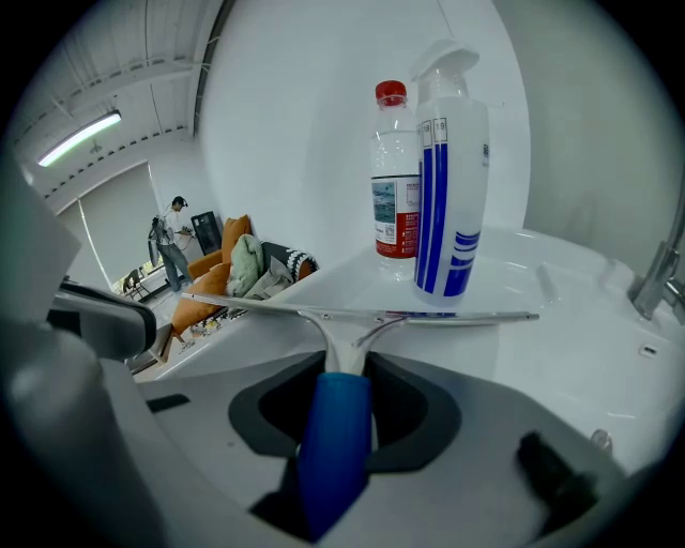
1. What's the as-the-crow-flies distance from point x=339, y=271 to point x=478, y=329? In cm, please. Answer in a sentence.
The straight-line distance between point x=339, y=271 and point x=478, y=329 is 17 cm.
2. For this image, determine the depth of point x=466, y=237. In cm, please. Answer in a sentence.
The distance from the camera to point x=466, y=237 is 11 cm.
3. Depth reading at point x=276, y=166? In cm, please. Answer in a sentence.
The depth at point x=276, y=166 is 58 cm.
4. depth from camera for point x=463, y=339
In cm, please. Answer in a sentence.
The photo places point x=463, y=339 at a depth of 12 cm.
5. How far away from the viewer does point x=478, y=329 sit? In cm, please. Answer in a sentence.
The distance from the camera to point x=478, y=329 is 12 cm.
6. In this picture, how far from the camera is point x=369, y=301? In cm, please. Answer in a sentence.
From the lens, point x=369, y=301 is about 18 cm away.
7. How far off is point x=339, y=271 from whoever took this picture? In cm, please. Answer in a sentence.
The estimated depth of point x=339, y=271 from the camera is 21 cm.
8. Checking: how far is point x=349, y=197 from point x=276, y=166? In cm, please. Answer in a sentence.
The actual distance between point x=349, y=197 and point x=276, y=166 is close to 42 cm.
